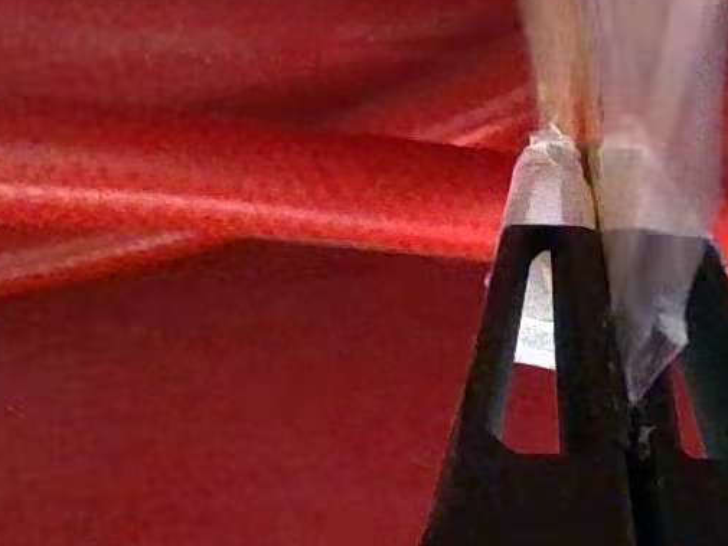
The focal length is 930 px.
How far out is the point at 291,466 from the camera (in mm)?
243

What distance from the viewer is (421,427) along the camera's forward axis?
256 millimetres

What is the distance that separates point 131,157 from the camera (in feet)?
0.60

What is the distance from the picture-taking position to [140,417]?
0.809ft

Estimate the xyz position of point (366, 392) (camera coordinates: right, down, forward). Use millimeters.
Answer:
(2, 32, 259)

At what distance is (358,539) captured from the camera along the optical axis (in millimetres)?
235

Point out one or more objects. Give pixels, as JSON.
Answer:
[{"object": "red hose", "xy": [20, 180]}]

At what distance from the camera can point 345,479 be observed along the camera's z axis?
243mm

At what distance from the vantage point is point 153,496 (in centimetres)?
23.5

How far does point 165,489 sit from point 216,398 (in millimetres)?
26

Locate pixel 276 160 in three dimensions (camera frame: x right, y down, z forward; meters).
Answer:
(-0.016, -0.022, 0.187)

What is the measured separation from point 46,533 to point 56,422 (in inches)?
1.07

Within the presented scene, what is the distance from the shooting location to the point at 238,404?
0.25 metres
